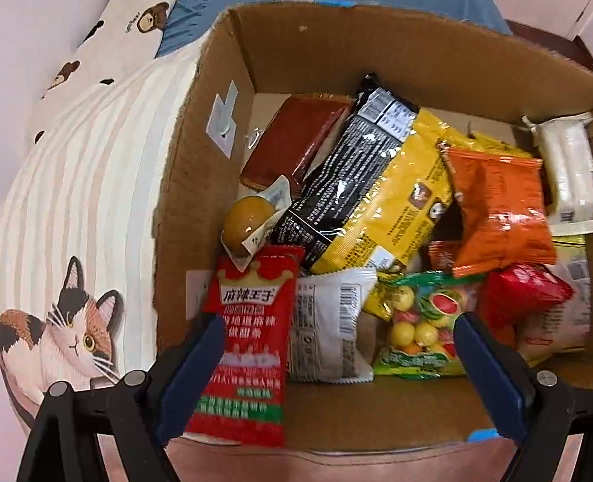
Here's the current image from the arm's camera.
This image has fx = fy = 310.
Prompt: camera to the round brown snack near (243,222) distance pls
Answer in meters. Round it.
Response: ~0.19m

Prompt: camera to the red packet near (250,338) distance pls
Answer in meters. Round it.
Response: ~0.16m

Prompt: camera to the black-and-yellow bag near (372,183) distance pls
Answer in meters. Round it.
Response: ~0.20m

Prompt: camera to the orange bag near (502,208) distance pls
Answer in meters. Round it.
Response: ~0.17m

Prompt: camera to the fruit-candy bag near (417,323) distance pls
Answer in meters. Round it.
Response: ~0.19m

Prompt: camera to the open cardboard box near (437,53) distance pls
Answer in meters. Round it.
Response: ~0.17m

